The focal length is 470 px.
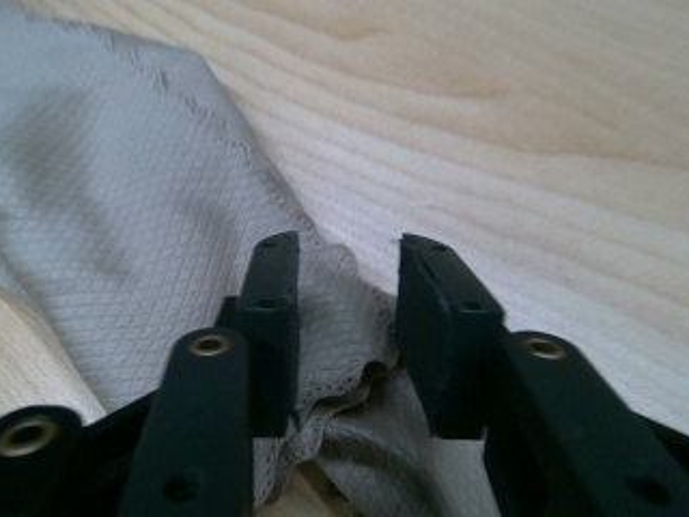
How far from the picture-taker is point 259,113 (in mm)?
159

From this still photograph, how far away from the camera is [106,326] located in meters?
0.106

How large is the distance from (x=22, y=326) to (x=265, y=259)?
9.0 cm

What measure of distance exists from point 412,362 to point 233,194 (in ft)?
0.222

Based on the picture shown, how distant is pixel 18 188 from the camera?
12.3cm

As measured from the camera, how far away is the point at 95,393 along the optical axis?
10.2 centimetres

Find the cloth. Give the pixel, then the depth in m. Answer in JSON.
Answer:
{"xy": [91, 184], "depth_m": 0.129}

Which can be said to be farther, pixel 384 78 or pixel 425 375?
pixel 384 78

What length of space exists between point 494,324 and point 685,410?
0.257 feet

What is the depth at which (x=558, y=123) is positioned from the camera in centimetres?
15.5

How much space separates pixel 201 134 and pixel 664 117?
0.145 meters

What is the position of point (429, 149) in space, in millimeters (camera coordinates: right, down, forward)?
(27, -35, 152)

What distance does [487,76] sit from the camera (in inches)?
6.46

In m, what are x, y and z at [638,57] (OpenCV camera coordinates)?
(0.100, -0.069, 0.166)

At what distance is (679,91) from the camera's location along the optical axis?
16.0 cm

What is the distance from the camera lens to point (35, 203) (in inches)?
4.82

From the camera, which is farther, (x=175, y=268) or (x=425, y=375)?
(x=175, y=268)

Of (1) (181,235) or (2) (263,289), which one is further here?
(1) (181,235)
